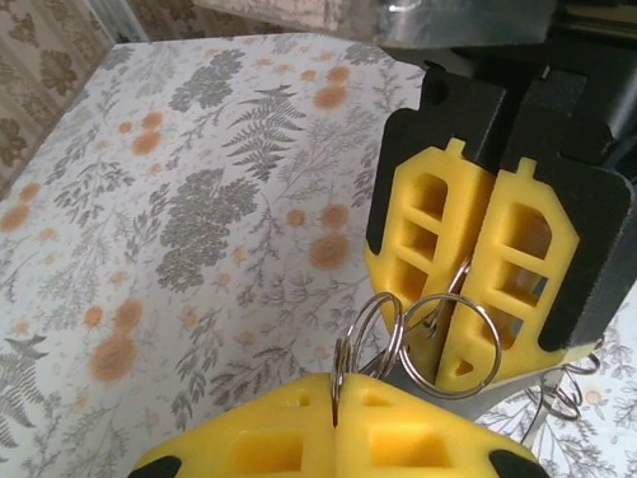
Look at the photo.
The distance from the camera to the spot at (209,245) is 19.8 inches.
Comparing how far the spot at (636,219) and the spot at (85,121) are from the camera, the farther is the spot at (85,121).
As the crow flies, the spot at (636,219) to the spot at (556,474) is 11.7 inches.
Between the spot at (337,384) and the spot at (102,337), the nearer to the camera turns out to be the spot at (337,384).
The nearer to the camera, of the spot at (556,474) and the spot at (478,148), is the spot at (478,148).
